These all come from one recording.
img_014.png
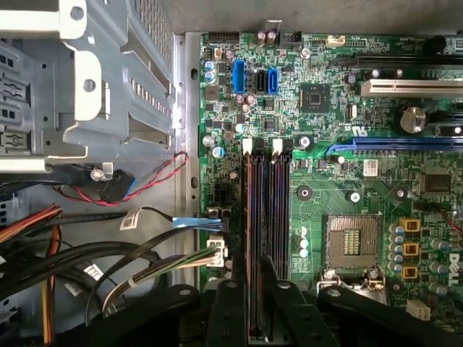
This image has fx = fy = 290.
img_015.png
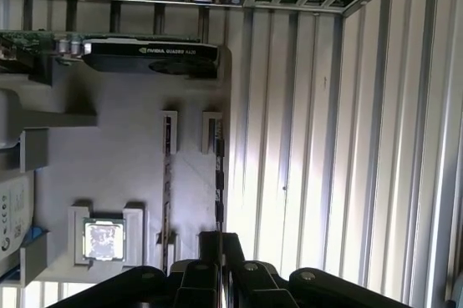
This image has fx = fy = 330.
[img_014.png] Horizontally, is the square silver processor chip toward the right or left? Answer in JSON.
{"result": "right"}
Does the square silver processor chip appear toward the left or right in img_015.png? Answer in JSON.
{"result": "left"}
